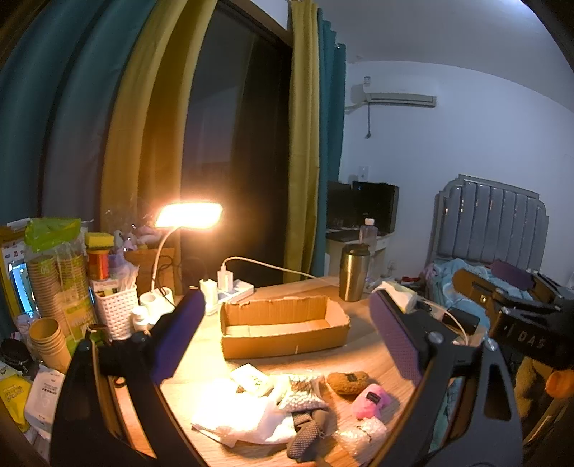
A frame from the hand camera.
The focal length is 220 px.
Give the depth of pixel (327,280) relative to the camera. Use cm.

78.5 cm or so.

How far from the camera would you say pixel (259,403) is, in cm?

About 23.9 cm from the camera.

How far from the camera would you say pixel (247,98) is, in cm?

Around 115.4 cm.

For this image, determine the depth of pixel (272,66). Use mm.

About 1253 mm from the camera.

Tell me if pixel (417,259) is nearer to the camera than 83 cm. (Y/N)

N

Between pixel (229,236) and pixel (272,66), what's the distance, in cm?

Estimated: 124.3 cm.

